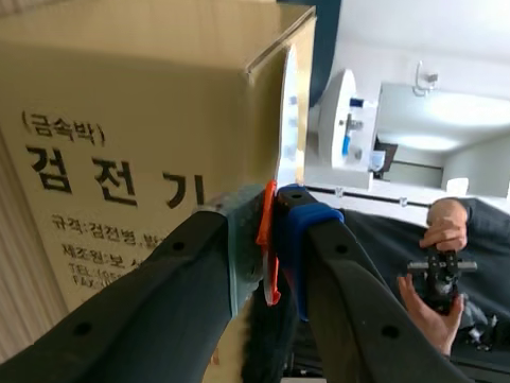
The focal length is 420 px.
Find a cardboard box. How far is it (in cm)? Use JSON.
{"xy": [134, 97], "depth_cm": 13.3}
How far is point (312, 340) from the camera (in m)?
0.825
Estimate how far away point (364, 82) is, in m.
2.694
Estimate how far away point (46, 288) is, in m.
0.197
